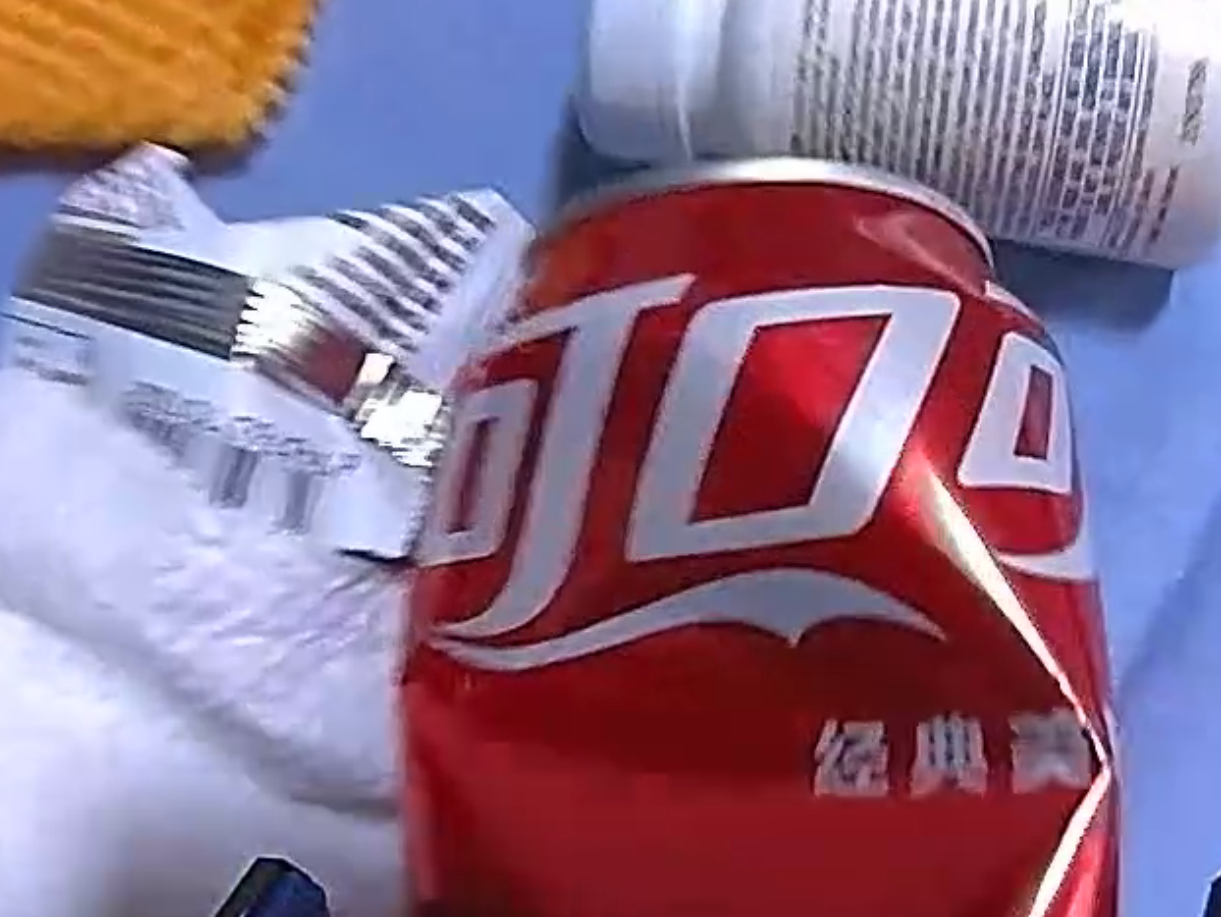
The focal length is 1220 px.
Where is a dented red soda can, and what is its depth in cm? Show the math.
Position in the image: (756, 670)
Edge pixels: (407, 772), (1109, 741)
Apparent size = √((1109 − 407)² + (772 − 741)²) = 703 px
True size ≈ 6.3 cm
Depth = focal length × true size / apparent size = 1220 × 6.3 / 703 = 10.9 cm
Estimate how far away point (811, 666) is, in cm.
10.0
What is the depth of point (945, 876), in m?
0.096
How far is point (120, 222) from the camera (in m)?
0.146
